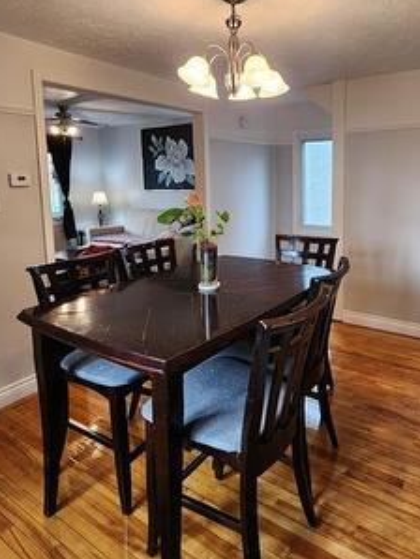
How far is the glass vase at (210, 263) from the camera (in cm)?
193.7
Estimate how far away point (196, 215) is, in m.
1.95
